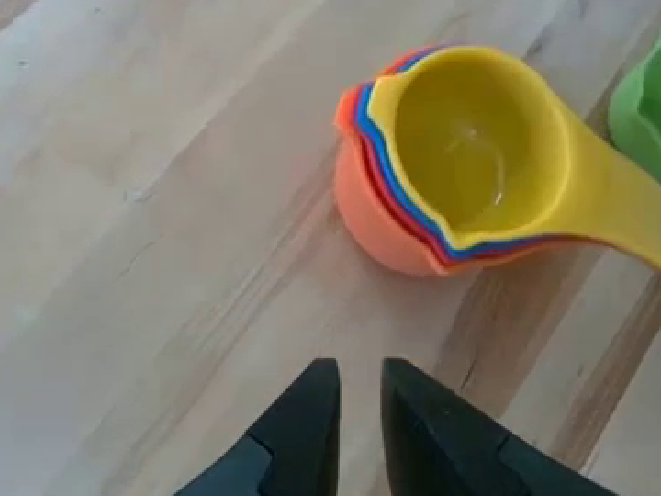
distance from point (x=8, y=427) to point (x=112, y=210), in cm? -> Roughly 9.2 cm in a straight line.
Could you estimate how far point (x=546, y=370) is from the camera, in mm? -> I'd estimate 270 mm.
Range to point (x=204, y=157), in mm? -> About 255 mm from the camera.
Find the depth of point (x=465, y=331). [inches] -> I'd say 10.4 in.
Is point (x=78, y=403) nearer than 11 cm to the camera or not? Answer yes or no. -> no
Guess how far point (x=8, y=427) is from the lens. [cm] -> That's 21.3 cm.
